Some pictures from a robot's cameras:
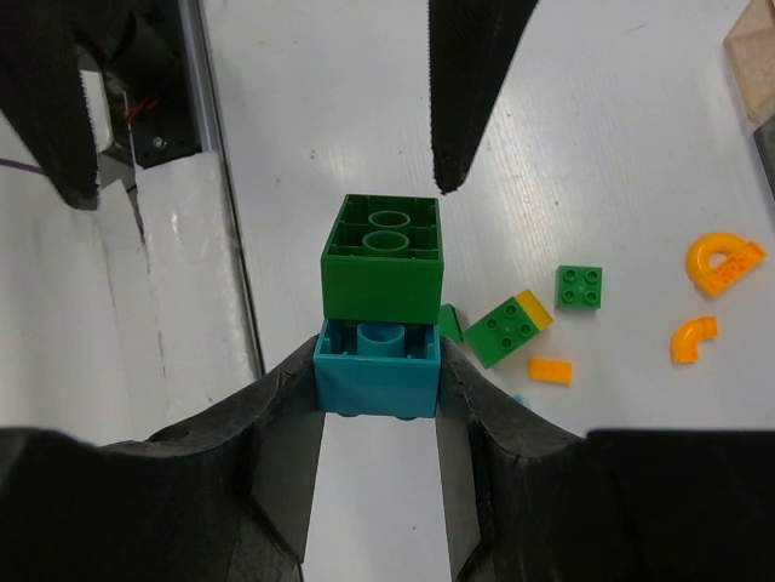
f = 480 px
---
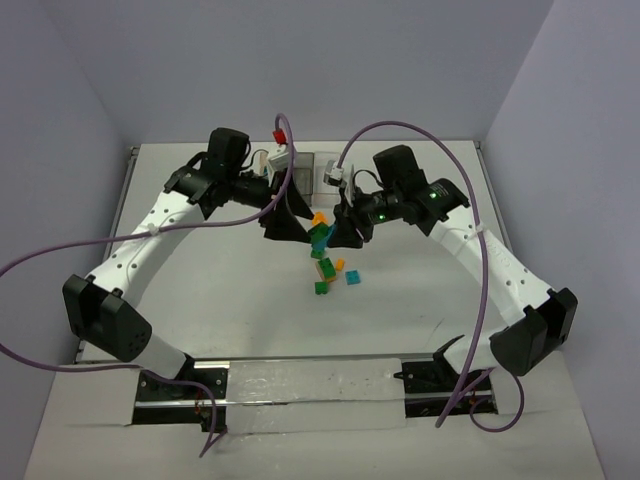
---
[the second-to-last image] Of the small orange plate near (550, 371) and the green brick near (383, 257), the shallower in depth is the green brick.
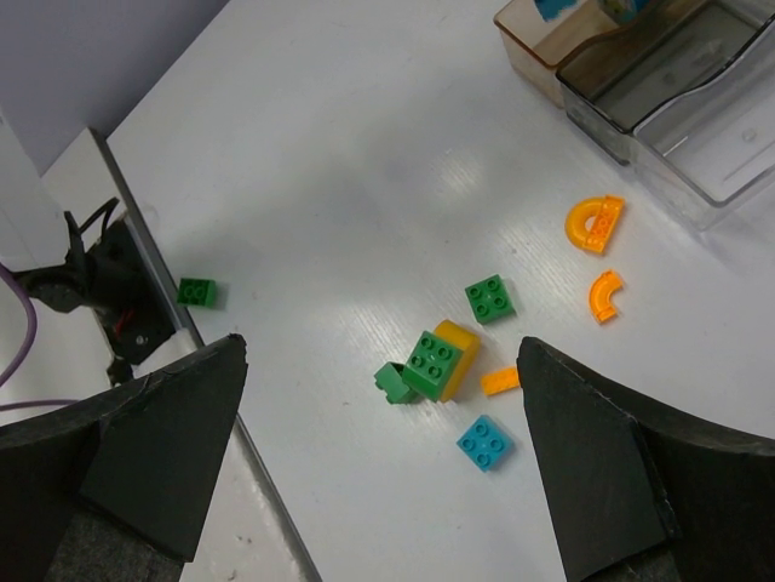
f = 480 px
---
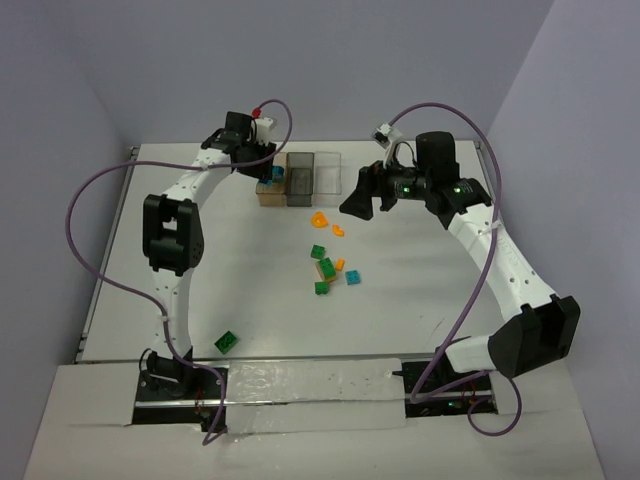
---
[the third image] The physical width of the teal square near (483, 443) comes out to 3.5 centimeters.
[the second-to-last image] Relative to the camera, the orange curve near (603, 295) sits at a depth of 37.5 centimeters.
